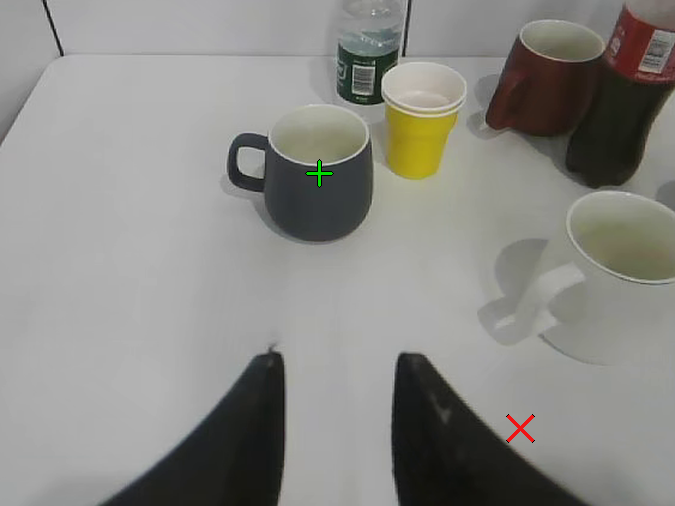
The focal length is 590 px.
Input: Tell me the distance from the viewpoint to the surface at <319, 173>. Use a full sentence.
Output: The camera is separated from the surface at <319, 173> by 42.2 centimeters.
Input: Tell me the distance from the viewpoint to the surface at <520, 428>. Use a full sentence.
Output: The camera is separated from the surface at <520, 428> by 38.1 centimeters.
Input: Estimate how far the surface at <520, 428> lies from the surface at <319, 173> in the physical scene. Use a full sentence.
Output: The vector from the surface at <319, 173> to the surface at <520, 428> has a length of 21.6 centimeters.
